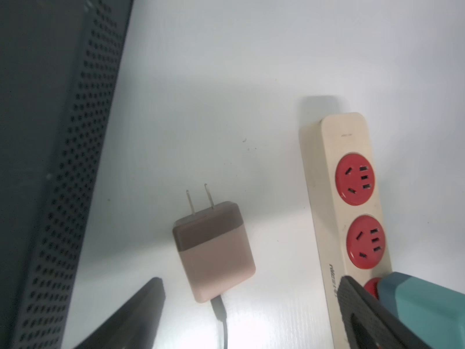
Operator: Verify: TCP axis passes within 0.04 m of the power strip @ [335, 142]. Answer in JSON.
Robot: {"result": false}
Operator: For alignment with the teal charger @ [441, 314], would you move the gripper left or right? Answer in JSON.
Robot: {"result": "right"}
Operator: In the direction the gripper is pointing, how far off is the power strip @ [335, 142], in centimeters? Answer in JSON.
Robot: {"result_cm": 7.7}
